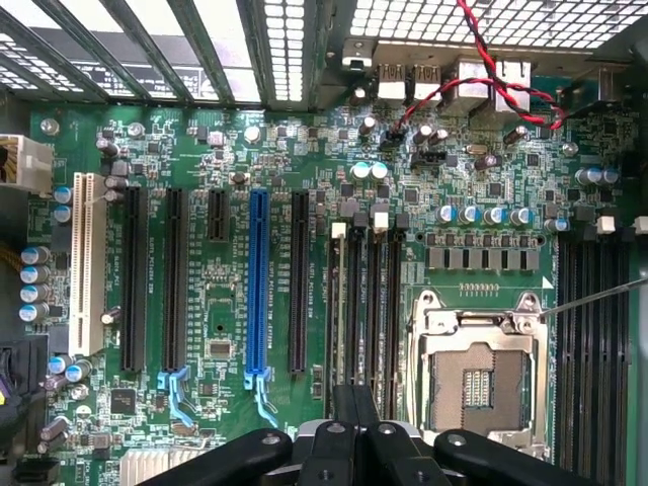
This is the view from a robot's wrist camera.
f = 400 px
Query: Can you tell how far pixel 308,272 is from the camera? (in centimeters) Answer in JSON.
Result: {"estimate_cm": 20.7}
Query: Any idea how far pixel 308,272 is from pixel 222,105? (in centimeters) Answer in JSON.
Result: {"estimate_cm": 9.6}
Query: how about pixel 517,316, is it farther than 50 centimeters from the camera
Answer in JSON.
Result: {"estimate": false}
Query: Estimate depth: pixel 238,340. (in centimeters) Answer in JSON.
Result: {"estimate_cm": 20.5}
